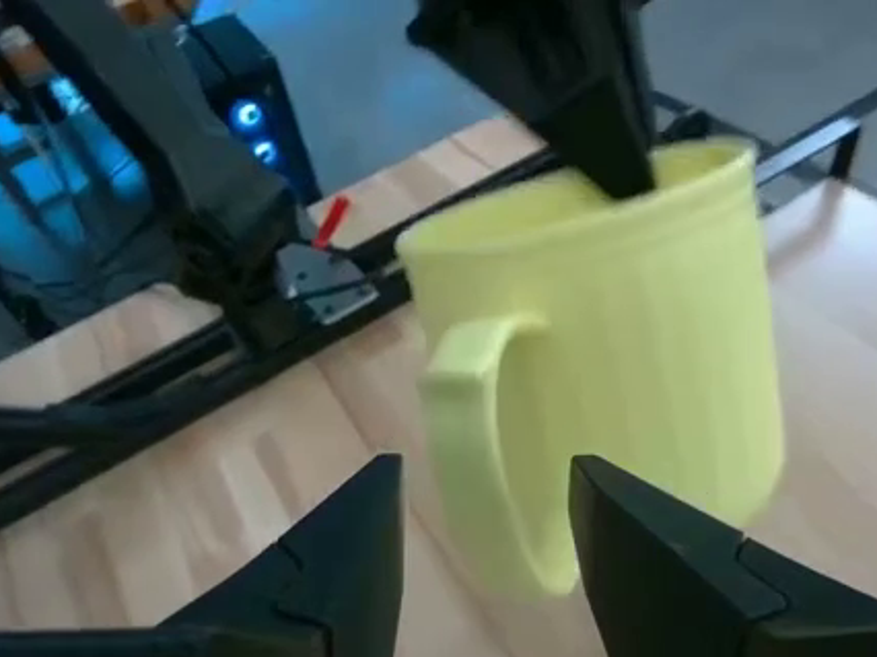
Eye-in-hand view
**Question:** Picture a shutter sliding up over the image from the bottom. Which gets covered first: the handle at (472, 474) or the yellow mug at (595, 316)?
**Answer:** the handle

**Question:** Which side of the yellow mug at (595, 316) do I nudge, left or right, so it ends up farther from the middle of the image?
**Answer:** left

